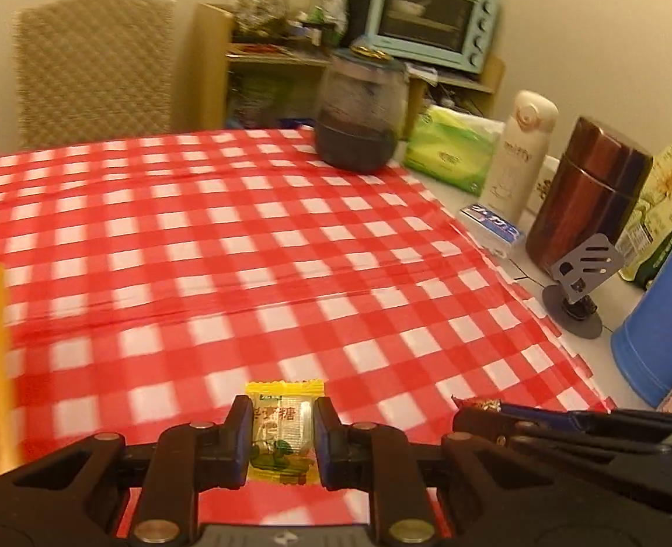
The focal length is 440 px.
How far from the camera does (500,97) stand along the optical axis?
1.322 meters

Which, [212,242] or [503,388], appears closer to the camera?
[503,388]

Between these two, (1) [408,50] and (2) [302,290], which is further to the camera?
(1) [408,50]

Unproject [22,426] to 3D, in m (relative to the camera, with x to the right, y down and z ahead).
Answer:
(-0.208, 0.101, 0.222)

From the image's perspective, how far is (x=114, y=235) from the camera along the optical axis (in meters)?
0.401

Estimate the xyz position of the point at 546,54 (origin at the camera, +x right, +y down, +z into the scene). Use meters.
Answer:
(0.661, -0.671, 1.099)

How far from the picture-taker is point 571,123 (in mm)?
1078

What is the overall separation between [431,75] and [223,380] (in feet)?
3.882

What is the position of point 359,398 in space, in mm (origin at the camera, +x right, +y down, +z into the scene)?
(18, 91, 312)

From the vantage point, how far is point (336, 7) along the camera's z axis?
45.94 inches

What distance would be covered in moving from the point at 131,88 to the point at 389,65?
0.811 metres

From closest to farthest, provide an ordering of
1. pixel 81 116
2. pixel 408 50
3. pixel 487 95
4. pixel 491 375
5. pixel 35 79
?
pixel 491 375 → pixel 35 79 → pixel 81 116 → pixel 408 50 → pixel 487 95

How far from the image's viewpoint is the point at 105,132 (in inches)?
40.92

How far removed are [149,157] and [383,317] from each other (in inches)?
15.43

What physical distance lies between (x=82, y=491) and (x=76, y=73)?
1.202 meters

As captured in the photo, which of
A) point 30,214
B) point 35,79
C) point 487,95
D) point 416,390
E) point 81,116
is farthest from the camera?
point 487,95

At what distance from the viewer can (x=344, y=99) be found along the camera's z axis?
0.557 metres

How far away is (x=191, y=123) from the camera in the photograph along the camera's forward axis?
129.4 centimetres

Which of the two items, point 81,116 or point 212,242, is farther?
point 81,116

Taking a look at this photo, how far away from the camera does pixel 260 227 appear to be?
0.461 m

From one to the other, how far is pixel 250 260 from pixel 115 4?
96.2 cm

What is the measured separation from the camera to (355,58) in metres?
0.537

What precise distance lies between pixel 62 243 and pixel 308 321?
0.259 m
